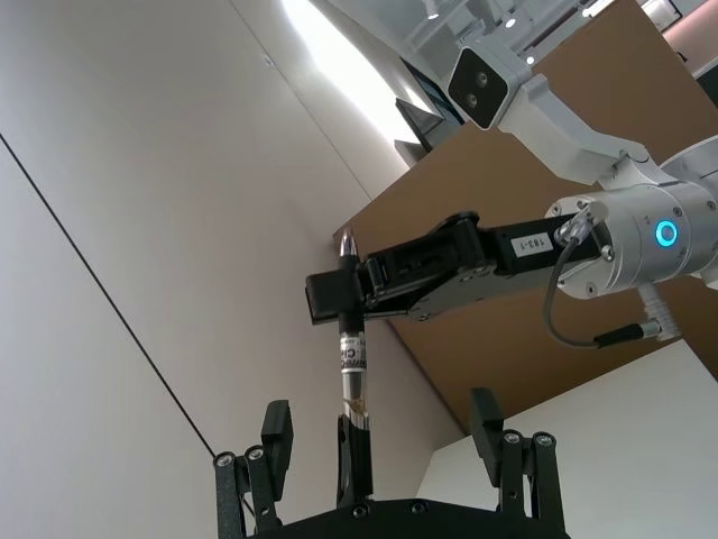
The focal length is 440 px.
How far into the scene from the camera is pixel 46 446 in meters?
0.421

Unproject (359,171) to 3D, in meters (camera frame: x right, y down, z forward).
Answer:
(-0.004, -0.298, 1.443)

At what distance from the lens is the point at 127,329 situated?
0.552 meters

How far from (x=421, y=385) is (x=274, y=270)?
0.448 metres

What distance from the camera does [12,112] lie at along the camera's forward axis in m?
0.590

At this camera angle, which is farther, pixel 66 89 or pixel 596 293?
pixel 66 89

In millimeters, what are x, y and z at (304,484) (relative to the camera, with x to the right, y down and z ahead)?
(-80, 313, 622)

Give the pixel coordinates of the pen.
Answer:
(353, 383)

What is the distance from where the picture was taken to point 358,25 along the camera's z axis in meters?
2.750

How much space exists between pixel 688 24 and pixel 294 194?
2509 millimetres

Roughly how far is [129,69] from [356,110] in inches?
41.19

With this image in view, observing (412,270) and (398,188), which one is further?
(398,188)

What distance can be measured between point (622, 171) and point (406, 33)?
3.326 m

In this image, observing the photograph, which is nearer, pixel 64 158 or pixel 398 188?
pixel 64 158

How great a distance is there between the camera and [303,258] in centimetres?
94.3

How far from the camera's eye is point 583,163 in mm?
267

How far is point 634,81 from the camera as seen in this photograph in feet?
2.583

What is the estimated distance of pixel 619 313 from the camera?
34.70 inches
